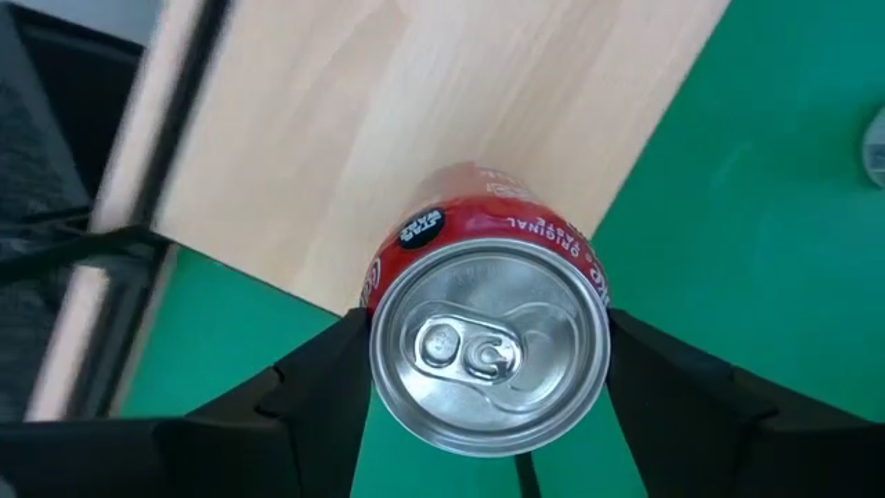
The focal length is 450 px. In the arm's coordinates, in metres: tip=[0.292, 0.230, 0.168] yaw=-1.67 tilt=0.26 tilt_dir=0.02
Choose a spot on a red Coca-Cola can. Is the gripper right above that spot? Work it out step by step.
Red Coca-Cola can: pixel (492, 345)
Spot straight below the gripper: (488, 331)
Gap right in the image ~ 0.001 m
Gap up in the image ~ -0.002 m
Image right, in the arm's axes = (cos(yaw), sin(yaw)) = (cos(-1.67), sin(-1.67)) = (-0.099, -0.995)
Image up, in the arm's axes = (-sin(yaw), cos(yaw)) = (0.995, -0.099)
Move = gap right * image right + gap up * image up = 0.001 * (-0.099, -0.995) + (-0.002) * (0.995, -0.099) = (-0.002, -0.001) m
New position = tip + move = (0.292, 0.230) + (-0.002, -0.001) = (0.290, 0.229) m
Length of the move = sqrt((-0.002)**2 + (-0.001)**2) = 0.002 m
Lined up (within 0.02 m)? 0.002 < 0.02, so yes
